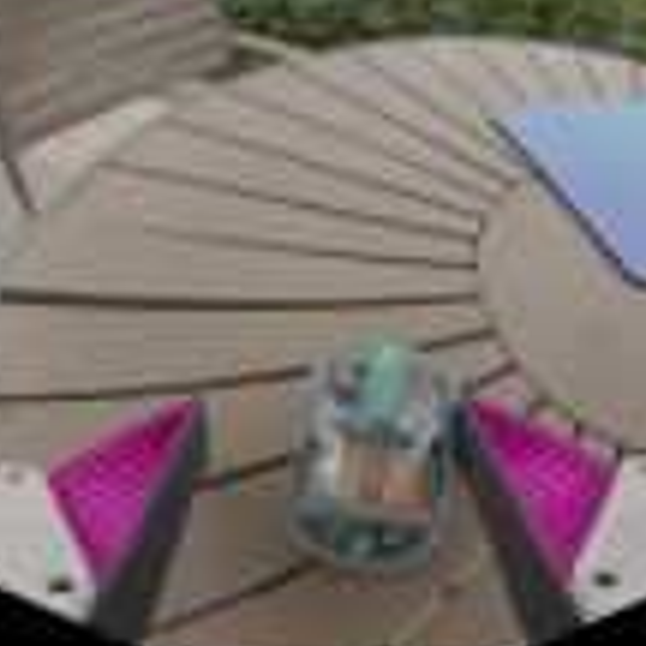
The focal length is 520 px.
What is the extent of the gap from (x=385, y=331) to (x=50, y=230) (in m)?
0.222

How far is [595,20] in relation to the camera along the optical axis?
4.114 feet

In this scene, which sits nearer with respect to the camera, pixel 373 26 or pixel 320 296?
pixel 320 296

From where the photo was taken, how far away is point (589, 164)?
33.7cm

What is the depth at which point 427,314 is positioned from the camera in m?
0.260

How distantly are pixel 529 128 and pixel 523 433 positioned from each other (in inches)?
12.30

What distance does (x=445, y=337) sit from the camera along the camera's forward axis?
0.817 ft

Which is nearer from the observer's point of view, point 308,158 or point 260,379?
point 260,379

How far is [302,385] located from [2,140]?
0.731 meters

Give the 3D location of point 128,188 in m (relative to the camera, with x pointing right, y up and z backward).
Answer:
(-0.136, 0.088, -0.337)

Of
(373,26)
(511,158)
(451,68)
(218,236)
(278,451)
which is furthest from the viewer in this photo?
(373,26)

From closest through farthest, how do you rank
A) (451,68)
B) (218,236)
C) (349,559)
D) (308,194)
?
(349,559) < (218,236) < (308,194) < (451,68)

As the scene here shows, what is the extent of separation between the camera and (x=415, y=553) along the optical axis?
0.160 m

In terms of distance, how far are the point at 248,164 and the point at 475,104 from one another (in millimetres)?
207

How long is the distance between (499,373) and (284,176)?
194 mm

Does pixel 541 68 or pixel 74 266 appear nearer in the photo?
pixel 74 266

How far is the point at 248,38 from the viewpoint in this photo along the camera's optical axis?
0.884 m

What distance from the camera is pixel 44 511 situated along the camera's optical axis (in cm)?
9.3

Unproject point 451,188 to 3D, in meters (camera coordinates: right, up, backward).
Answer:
(0.085, 0.086, -0.328)

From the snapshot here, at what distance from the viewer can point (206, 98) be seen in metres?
0.425

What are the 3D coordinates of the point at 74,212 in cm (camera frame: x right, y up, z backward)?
(-16.8, 6.7, -31.9)

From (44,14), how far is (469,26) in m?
1.426

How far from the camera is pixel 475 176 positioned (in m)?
0.337
